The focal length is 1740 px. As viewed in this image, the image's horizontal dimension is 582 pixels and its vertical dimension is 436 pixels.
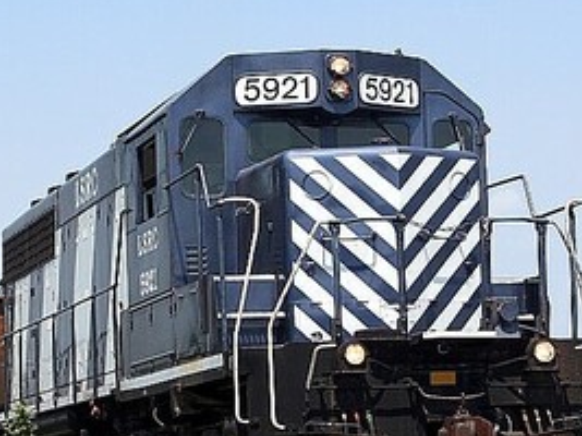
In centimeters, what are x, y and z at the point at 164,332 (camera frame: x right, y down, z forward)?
(-92, 83, 1263)

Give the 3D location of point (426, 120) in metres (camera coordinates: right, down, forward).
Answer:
(0.99, -0.71, 12.86)

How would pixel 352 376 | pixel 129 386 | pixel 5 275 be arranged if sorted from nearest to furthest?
1. pixel 352 376
2. pixel 129 386
3. pixel 5 275

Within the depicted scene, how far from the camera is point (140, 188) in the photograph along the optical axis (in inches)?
528

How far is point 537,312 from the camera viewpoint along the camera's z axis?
12.4 meters

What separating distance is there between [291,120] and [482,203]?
4.88 feet

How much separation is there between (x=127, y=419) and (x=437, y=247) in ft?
10.7

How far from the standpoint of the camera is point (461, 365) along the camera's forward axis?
11454mm

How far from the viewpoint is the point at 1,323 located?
19.7 m

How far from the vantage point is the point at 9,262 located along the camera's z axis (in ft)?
61.4

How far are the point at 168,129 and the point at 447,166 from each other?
2014 millimetres

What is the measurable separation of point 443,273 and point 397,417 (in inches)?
51.4

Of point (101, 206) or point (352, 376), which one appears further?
point (101, 206)

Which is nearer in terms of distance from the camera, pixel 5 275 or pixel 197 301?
pixel 197 301

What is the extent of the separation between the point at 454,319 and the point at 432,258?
0.45 m

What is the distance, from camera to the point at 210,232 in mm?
12084

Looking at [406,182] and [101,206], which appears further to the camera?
[101,206]

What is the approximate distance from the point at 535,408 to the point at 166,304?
281 centimetres

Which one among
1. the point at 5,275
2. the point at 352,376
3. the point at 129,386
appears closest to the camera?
the point at 352,376

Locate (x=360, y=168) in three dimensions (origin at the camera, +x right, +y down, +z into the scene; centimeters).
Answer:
(48, -34, 1198)

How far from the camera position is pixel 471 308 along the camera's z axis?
475 inches

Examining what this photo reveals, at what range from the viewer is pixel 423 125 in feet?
42.1

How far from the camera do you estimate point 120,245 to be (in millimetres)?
13865
